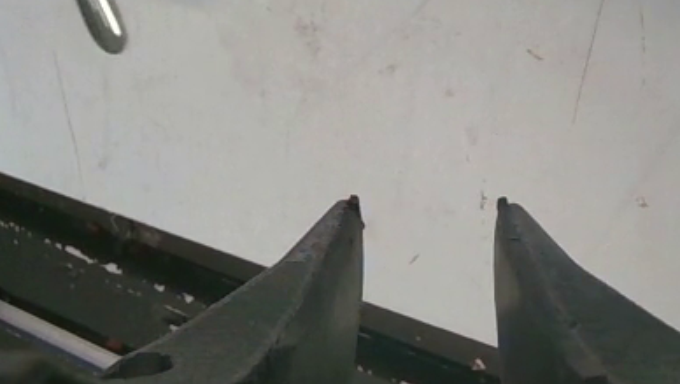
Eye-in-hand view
Query: Between the spot at pixel column 83, row 216 and the spot at pixel column 382, row 235, what's closest to the camera? Use a full sentence.
Result: Of the spot at pixel column 83, row 216 and the spot at pixel column 382, row 235, nearest the camera position is the spot at pixel column 382, row 235.
Query: Between the spot at pixel column 300, row 165 and the spot at pixel column 670, row 351, what's closest to the camera? Use a full sentence.
Result: Of the spot at pixel column 300, row 165 and the spot at pixel column 670, row 351, nearest the camera position is the spot at pixel column 670, row 351.
Query: Between the spot at pixel column 549, row 139 and the spot at pixel column 644, row 377, what's closest to the camera? Use a full sentence.
Result: Of the spot at pixel column 549, row 139 and the spot at pixel column 644, row 377, nearest the camera position is the spot at pixel column 644, row 377.
